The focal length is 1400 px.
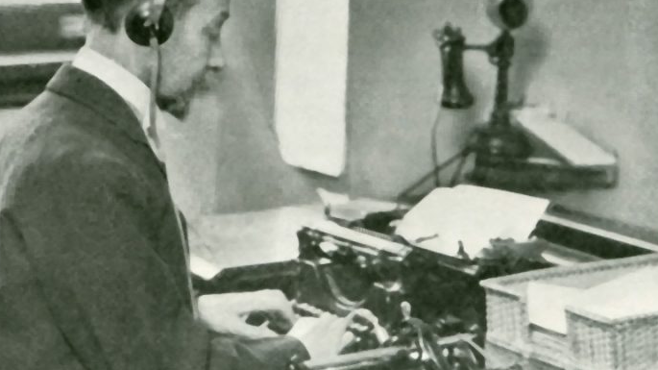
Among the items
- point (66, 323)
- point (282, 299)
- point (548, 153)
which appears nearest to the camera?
point (66, 323)

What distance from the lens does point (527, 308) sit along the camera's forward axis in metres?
2.15

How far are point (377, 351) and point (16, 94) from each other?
149 cm

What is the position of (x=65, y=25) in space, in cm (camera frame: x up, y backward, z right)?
(38, -334, -63)

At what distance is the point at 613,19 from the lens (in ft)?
10.1

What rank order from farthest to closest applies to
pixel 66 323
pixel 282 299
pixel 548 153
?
pixel 548 153 → pixel 282 299 → pixel 66 323

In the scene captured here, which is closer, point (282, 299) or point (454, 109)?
point (282, 299)

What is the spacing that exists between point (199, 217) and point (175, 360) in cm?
148

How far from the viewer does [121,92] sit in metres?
2.13

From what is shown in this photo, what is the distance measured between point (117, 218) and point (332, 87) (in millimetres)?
1671

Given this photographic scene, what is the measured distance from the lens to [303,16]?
350cm

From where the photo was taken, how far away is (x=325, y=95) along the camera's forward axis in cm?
355

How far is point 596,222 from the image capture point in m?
3.00

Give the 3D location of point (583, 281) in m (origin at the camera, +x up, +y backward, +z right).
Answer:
(-0.16, -2.28, 0.42)

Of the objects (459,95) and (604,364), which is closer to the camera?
(604,364)

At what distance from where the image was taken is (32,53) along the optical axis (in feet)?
10.8

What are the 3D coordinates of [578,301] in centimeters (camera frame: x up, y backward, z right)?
(-18, -217, 39)

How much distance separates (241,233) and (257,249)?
199 mm

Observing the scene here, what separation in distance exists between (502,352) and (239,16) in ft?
5.01

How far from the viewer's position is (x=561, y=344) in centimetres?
209

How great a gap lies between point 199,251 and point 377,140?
0.74 m

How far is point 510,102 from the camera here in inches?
132

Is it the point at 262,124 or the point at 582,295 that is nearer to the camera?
the point at 582,295
